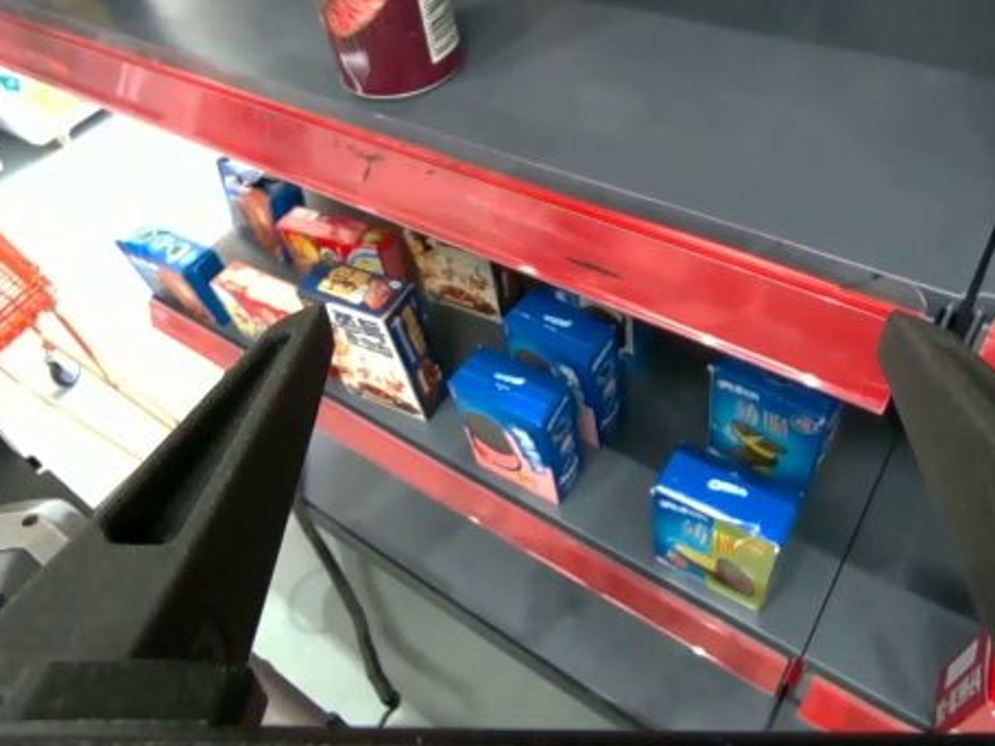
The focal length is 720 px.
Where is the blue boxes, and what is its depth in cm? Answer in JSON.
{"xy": [520, 408], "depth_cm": 58.0}
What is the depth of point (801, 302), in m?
0.268
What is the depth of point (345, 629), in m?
1.313
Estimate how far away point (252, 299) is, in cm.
75.8
